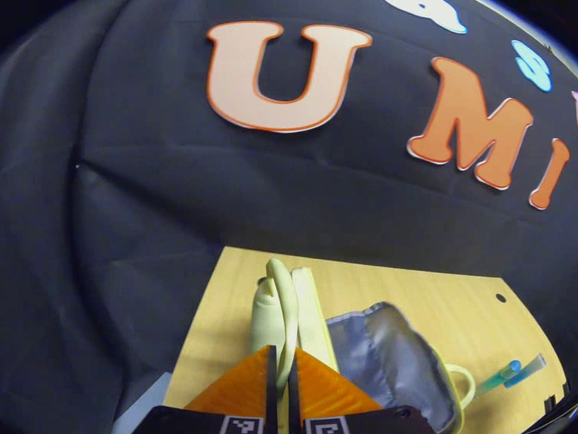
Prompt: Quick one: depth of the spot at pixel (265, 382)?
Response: 0.070 metres

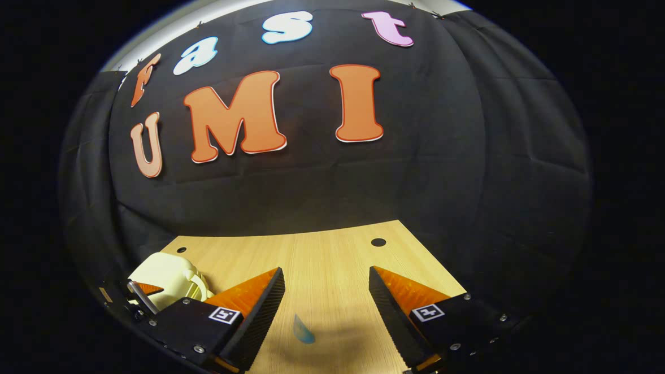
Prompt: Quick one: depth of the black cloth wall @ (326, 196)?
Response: 0.652 metres

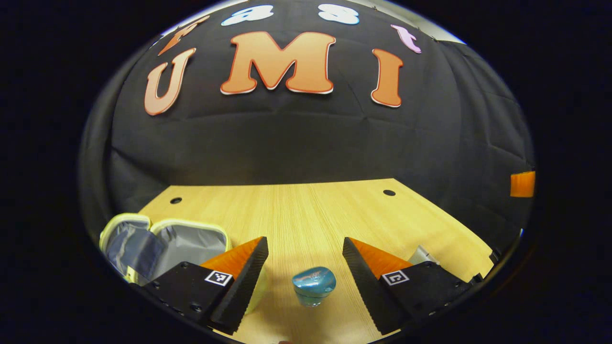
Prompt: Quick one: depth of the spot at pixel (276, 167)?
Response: 0.574 metres

